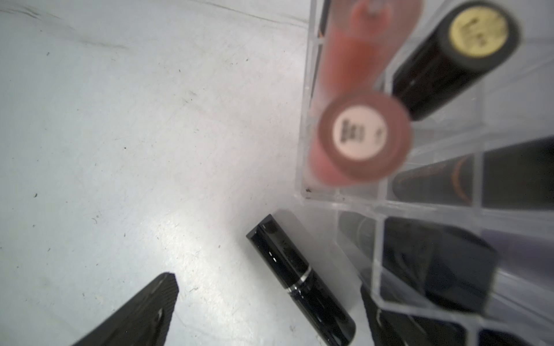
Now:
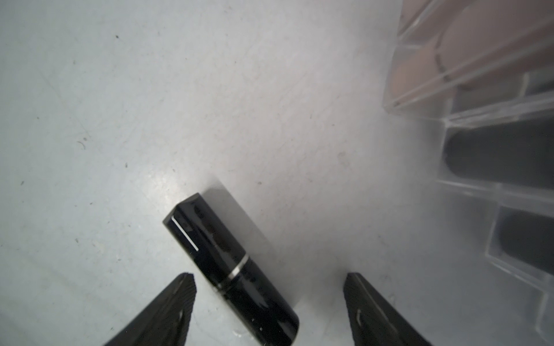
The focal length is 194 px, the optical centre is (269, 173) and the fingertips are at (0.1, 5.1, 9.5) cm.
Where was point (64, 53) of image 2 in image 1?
[89, 158]
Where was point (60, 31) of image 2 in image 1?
[88, 144]
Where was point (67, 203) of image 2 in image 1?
[79, 264]
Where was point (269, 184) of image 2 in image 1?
[224, 247]
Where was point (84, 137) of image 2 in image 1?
[97, 215]
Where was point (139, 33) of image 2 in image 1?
[139, 145]
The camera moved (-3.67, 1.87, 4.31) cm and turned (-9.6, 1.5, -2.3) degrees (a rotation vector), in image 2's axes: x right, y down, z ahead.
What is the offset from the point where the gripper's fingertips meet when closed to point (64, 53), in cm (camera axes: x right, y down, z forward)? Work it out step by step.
Match in image 1: (89, 158)
Lens distortion: small
With the camera's turn undone = (89, 158) rotated by (9.6, -1.5, 2.3) degrees = (75, 116)
Disparity in y = 116 - 53 = 63 px
Pixels from centre = 116 - 173 = -57 px
Depth = (focal length * move down - pixels from centre * move ahead) / disparity = (194 * 1.87 - (-57) * 4.31) / 63 = (362.78 - (-245.67)) / 63 = 608.45 / 63 = 9.7 cm
Right of the camera ≈ -10.3 cm
Down from the camera ≈ -5.6 cm
From the fingertips = (right, down, depth) - fingertips = (-10.3, -5.6, 9.7) - (0.1, 5.1, 9.5) = (-10.4, -10.7, 0.2) cm
Between the fingers? no
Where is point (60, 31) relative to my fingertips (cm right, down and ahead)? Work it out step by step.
Match in image 1: (88, 144)
Lens distortion: small
With the camera's turn undone = (88, 144) rotated by (9.6, -1.5, 2.3) degrees = (72, 100)
Disparity in y = 100 - 31 = 69 px
Pixels from centre = 100 - 173 = -73 px
Depth = (focal length * move down - pixels from centre * move ahead) / disparity = (194 * 1.87 - (-73) * 4.31) / 69 = (362.78 - (-314.63)) / 69 = 677.41 / 69 = 9.8 cm
Right of the camera ≈ -10.6 cm
Down from the camera ≈ -6.7 cm
From the fingertips = (right, down, depth) - fingertips = (-10.6, -6.7, 9.8) - (0.1, 5.1, 9.5) = (-10.7, -11.8, 0.3) cm
Between the fingers? no
